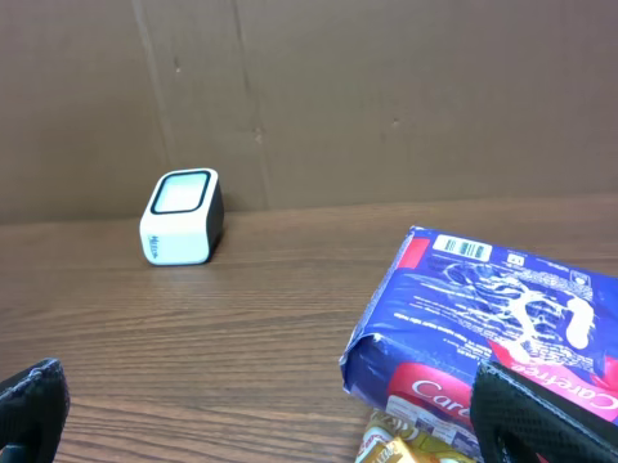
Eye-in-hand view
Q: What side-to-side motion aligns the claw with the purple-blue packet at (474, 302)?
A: right: 11.1 centimeters
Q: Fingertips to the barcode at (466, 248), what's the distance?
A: roughly 21.3 centimeters
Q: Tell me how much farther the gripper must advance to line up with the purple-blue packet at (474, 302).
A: roughly 11.6 centimeters
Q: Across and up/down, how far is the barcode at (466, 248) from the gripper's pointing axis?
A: right: 12.6 centimeters; down: 4.9 centimeters
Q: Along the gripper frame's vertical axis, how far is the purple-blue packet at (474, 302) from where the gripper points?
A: down: 5.8 centimeters
